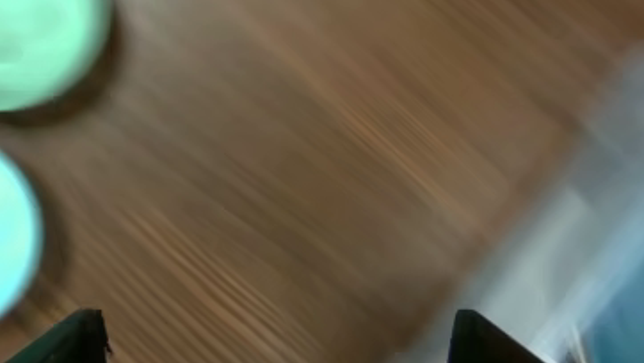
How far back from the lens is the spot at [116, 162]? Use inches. 14.1 inches
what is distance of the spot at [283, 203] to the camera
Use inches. 15.0 inches
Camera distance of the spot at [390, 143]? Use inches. 15.3 inches
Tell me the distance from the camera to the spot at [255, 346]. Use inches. 15.2 inches
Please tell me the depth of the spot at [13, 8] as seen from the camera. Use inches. 13.2 inches
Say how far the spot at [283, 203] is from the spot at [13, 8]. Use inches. 8.2 inches
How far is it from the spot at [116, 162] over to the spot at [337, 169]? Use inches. 5.6 inches
